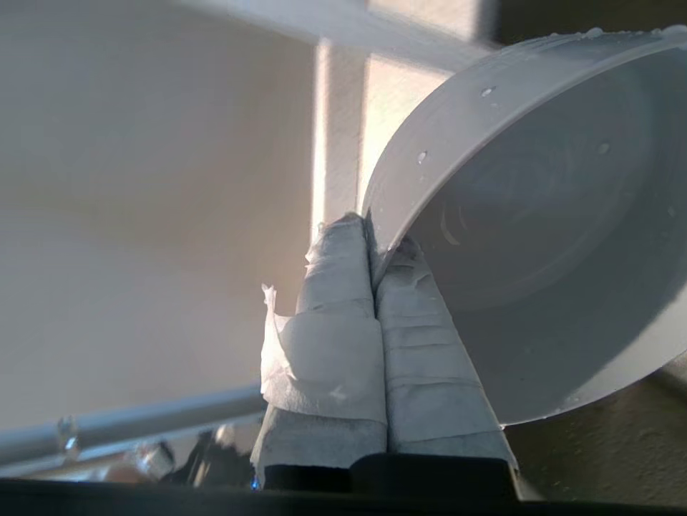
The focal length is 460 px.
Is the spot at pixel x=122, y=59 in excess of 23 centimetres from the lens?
Yes.

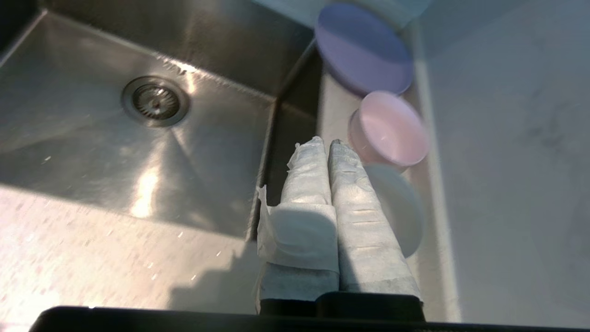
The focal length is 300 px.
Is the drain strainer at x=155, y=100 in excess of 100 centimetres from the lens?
No.

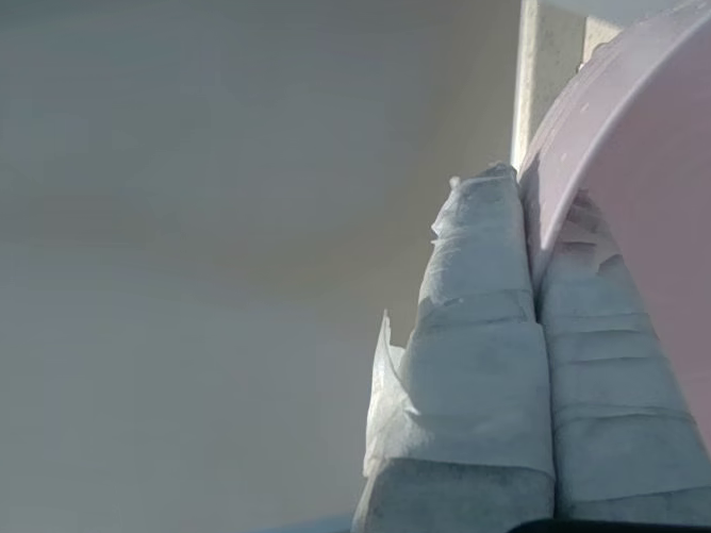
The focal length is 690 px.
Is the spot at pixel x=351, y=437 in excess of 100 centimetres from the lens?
No.

